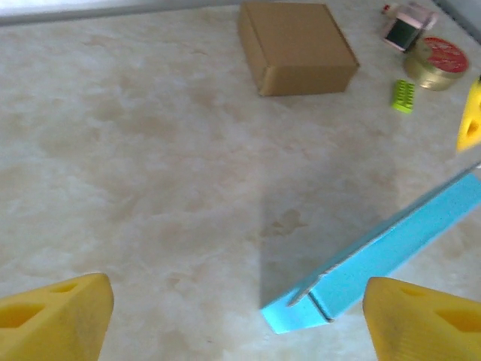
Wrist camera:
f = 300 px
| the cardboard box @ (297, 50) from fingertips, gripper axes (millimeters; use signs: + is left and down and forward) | [-88, -57, 405] |
